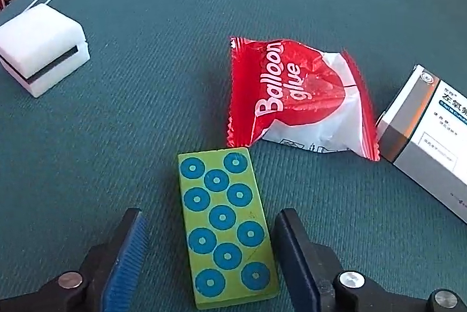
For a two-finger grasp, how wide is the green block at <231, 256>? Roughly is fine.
approx. 3 cm

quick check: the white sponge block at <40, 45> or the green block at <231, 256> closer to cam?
the green block

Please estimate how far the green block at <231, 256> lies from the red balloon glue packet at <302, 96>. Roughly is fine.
approx. 7 cm

